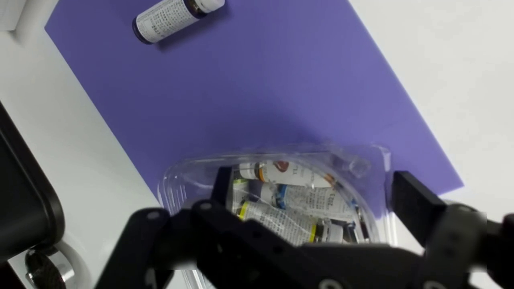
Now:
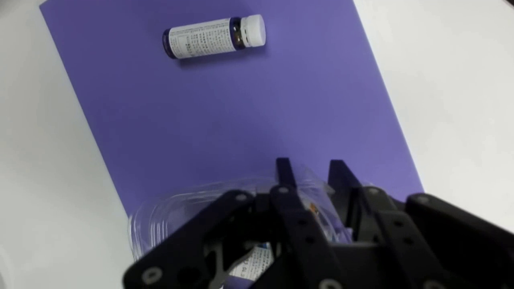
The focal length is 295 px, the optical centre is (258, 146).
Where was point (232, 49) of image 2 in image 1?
[193, 19]
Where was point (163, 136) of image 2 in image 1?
[163, 119]
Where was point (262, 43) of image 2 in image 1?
[220, 4]
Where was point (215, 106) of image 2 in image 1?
[198, 80]
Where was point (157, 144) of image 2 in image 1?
[160, 128]
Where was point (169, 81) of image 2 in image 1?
[155, 66]
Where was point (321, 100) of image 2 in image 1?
[293, 50]
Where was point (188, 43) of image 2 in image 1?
[153, 25]
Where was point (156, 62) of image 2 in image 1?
[140, 51]
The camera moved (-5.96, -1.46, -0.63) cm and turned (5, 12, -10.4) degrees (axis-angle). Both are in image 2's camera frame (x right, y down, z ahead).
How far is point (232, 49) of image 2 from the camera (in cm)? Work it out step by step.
Match in image 1: (193, 19)
Lens distortion: small
Corrected for the turn = (193, 19) rotated by (-5, -12, 10.4) degrees = (151, 26)
Parallax in x = 151 - 232 = -81 px
Pixels from centre = 151 - 258 = -107 px
Depth = (focal length × move right - pixels from centre × move ahead) / parallax = (295 × (-5.96) - (-107) × (-0.63)) / (-81) = (-1758.2 - 67.41) / (-81) = -1825.61 / (-81) = 22.5 cm
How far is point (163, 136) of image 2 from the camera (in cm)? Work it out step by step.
Match in image 1: (163, 119)
Lens distortion: small
Corrected for the turn = (163, 119) rotated by (-5, -12, 10.4) degrees = (95, 119)
Parallax in x = 95 - 163 = -68 px
Pixels from centre = 95 - 258 = -163 px
Depth = (focal length × move right - pixels from centre × move ahead) / parallax = (295 × (-5.96) - (-163) × (-0.63)) / (-68) = (-1758.2 - 102.69) / (-68) = -1860.89 / (-68) = 27.4 cm
